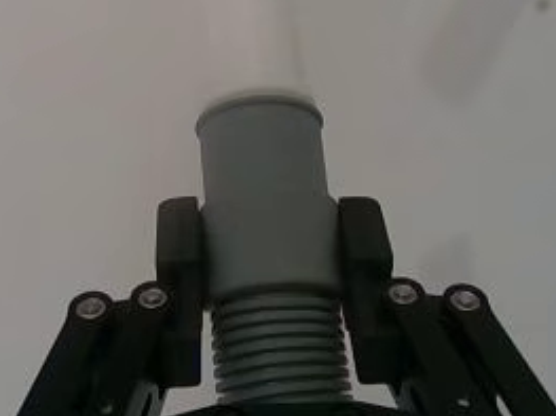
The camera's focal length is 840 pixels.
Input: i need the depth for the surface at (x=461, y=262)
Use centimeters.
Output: 24.9 cm or so.
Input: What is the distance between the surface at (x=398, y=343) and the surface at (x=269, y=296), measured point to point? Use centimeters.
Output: 2.4 cm or so.
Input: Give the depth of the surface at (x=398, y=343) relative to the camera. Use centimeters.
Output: Depth: 14.9 cm.
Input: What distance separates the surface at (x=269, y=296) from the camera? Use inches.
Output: I'd say 6.0 in.
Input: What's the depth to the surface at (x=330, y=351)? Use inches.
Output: Approximately 6.0 in.
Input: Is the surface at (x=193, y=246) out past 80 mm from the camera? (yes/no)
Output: yes
